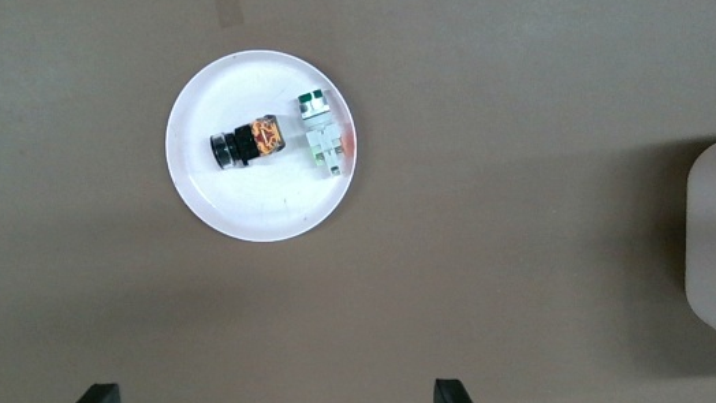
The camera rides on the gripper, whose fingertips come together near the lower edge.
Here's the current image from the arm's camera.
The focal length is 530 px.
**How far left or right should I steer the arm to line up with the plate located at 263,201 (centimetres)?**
left 4

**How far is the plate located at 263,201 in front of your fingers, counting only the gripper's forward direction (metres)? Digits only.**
0.38

